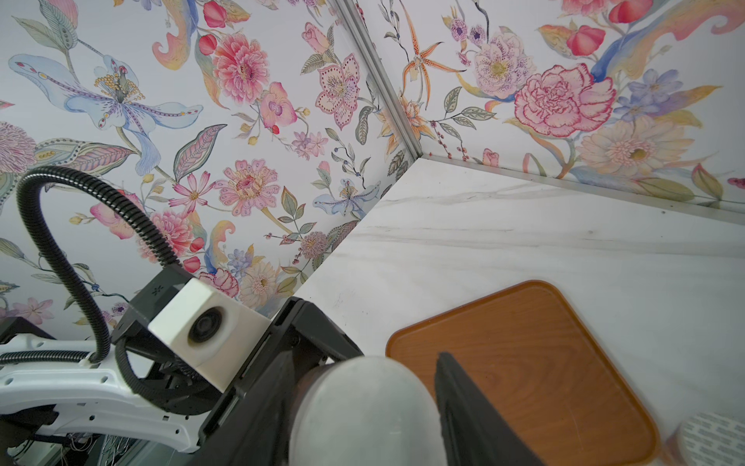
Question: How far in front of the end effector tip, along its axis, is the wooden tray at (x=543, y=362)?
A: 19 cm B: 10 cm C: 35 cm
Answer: A

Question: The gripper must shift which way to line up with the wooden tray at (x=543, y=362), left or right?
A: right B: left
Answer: A

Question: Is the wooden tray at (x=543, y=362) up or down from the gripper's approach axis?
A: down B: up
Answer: A

